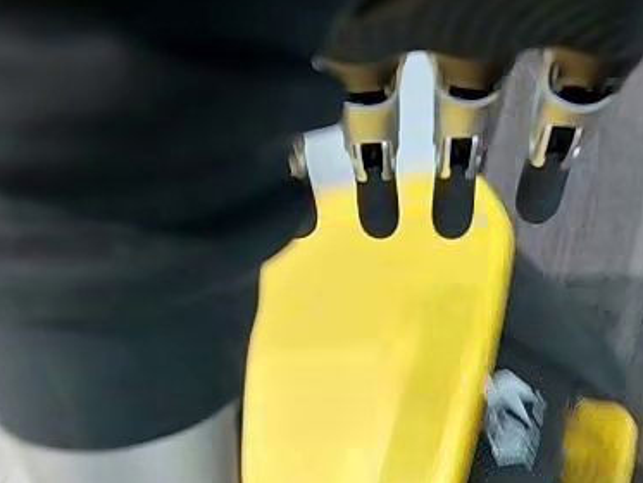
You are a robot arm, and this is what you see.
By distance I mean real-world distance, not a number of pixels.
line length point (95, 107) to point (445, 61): 0.082 metres
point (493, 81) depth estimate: 0.116 metres
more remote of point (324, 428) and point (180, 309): point (324, 428)
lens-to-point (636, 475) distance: 0.531 metres
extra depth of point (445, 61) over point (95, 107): 0.065 metres
